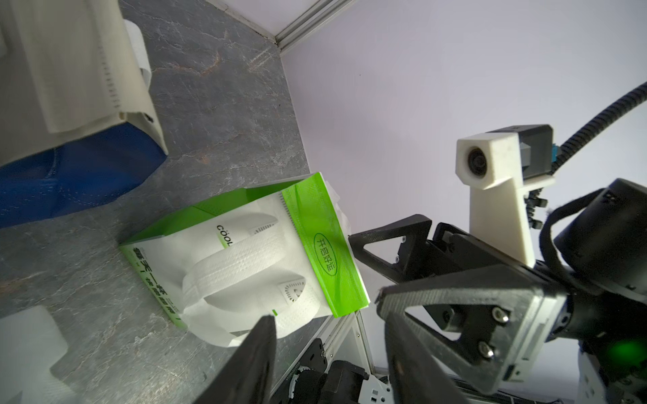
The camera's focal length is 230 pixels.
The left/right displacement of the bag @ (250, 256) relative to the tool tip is 6cm left.
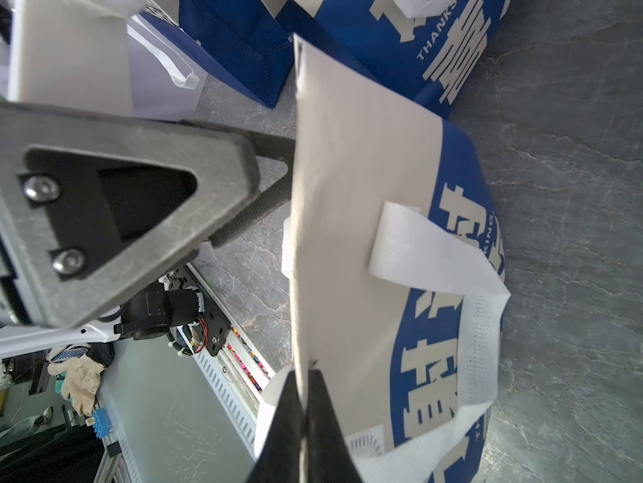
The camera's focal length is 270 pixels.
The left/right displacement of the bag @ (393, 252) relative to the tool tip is 4cm right.
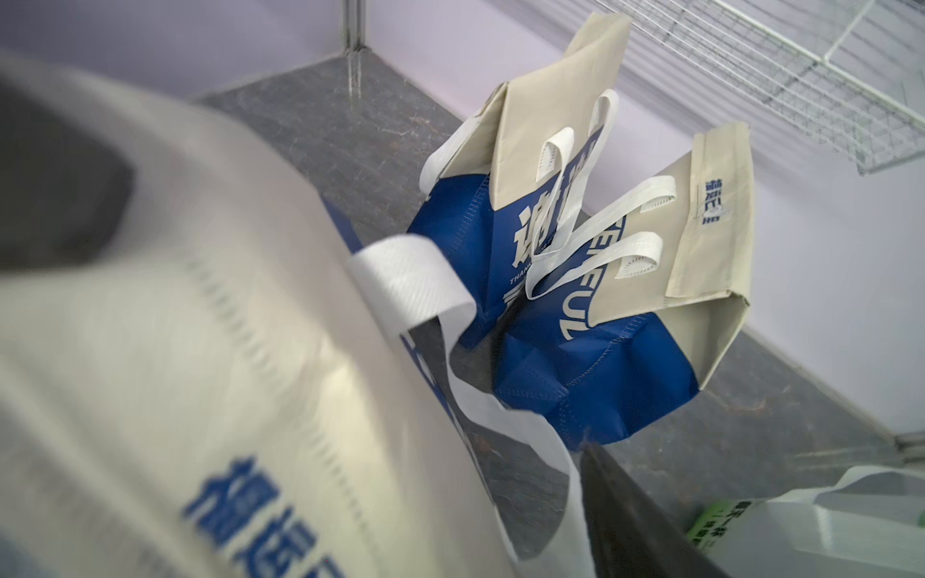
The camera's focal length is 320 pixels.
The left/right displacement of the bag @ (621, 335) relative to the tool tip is 12cm right.
